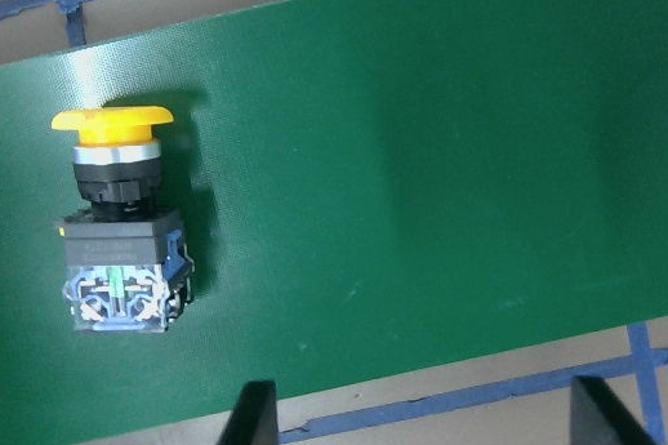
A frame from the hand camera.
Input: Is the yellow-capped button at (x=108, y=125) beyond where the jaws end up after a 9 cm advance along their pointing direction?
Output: No
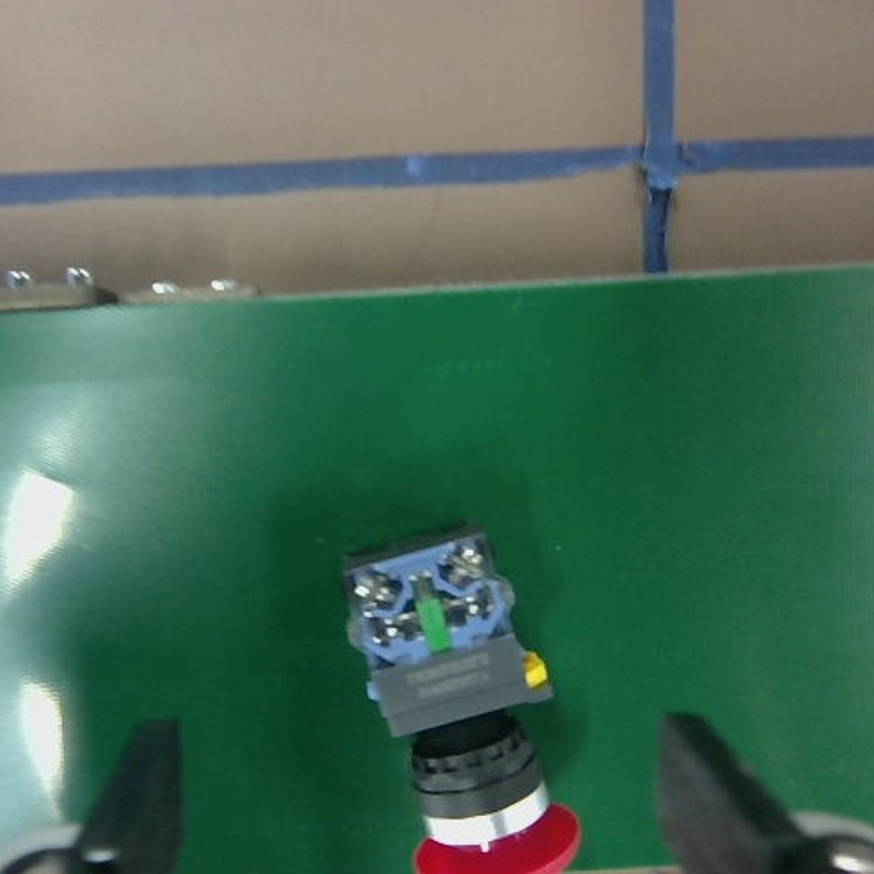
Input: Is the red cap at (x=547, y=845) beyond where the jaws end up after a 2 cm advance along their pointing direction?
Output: Yes
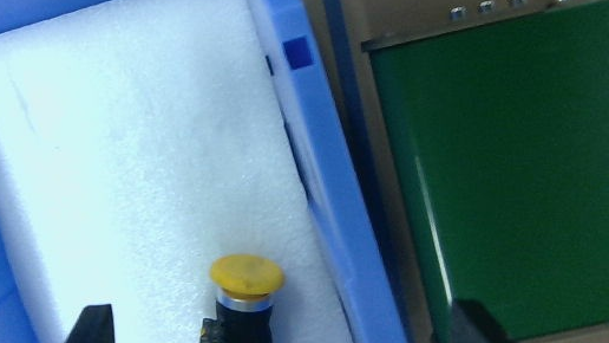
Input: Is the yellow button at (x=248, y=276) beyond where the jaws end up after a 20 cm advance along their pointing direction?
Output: No
